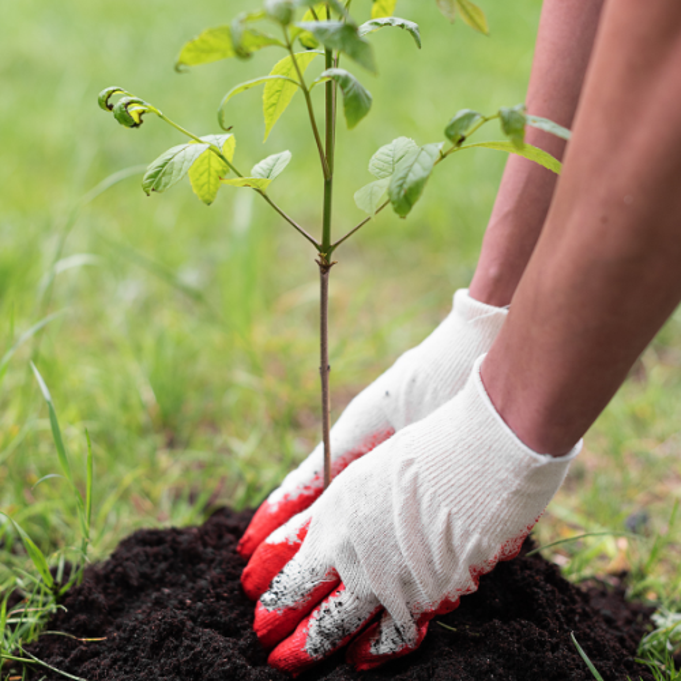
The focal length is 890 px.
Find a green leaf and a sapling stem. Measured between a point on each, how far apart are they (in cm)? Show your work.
Green leaf: at (522, 153), depth ≈ 41.3 cm
Sapling stem: at (326, 268), depth ≈ 47.0 cm
Difference across the image ≈ 10.4 cm
Depth difference = 47.0 - 41.3 = 5.7 cm
Total distance = sqrt(difference across the image^2 + depth difference^2) = sqrt(10.4^2 + 5.7^2) = 11.9 cm
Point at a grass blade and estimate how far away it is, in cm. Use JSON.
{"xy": [580, 537], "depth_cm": 55.3}
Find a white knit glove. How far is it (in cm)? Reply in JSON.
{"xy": [403, 537], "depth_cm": 47.5}
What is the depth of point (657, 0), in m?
0.36
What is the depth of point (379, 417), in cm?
58.2
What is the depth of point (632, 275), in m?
0.38
